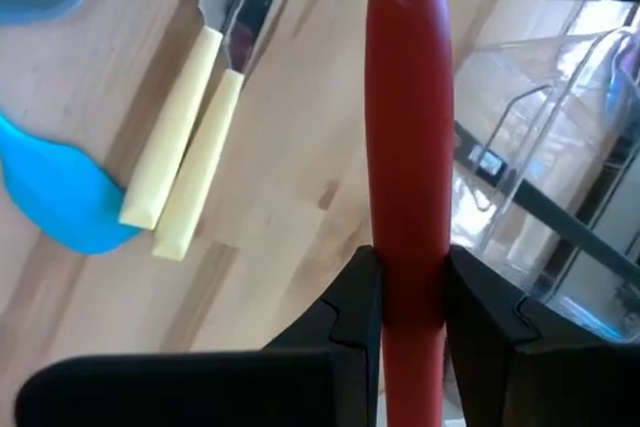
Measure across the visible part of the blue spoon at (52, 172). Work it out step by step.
True span ~ 3.7 cm
Edges: (19, 206), (77, 149)
Span in the image = sqrt((77 - 19)**2 + (206 - 149)**2) = 81 px
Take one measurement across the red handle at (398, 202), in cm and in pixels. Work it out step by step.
True span ~ 1.9 cm
Edges: (371, 202), (449, 202)
Span in the image = 449 - 371 = 78 px
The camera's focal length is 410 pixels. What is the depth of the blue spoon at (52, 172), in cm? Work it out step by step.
Distance = focal length * true span / span in the image = 410 * 3.7 / 81 = 18.7 cm
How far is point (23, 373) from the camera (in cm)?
22.1
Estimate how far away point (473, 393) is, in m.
0.077
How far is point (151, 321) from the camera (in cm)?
24.6
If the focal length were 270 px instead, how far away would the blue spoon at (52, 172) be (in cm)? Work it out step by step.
Distance = focal length * true span / span in the image = 270 * 3.7 / 81 = 12.3 cm
